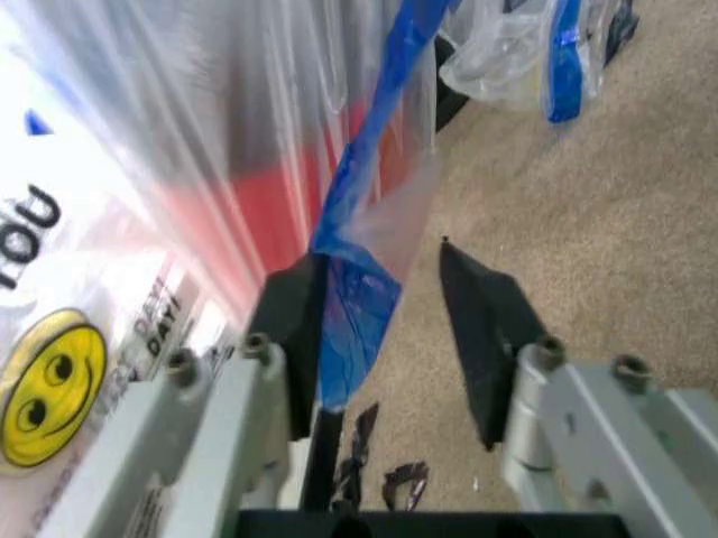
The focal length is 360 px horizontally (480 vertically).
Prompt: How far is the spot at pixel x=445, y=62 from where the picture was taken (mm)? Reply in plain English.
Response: Roughly 627mm.

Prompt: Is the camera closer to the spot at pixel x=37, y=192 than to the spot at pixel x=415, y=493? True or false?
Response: True.

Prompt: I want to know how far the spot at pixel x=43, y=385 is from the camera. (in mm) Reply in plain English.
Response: Roughly 337mm.

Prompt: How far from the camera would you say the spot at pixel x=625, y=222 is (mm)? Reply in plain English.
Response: The depth is 386mm.

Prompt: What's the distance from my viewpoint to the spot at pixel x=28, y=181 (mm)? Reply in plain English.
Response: 344mm or so.

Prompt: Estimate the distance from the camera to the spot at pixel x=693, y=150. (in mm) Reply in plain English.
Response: The spot at pixel x=693, y=150 sits about 370mm away.

